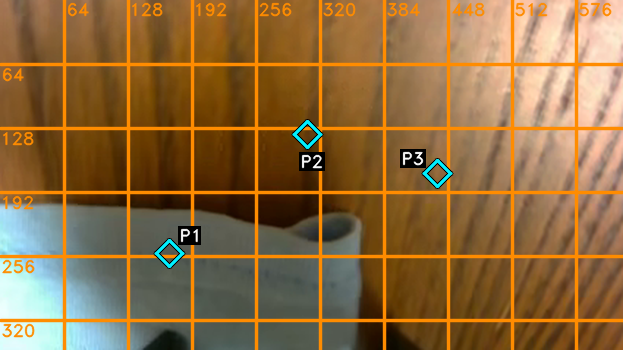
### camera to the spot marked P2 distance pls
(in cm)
7.6 centimeters

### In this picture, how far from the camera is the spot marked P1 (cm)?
8.4 centimeters

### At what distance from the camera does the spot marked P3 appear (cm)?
8.0 centimeters

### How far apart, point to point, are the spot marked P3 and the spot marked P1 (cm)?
4.9 centimeters

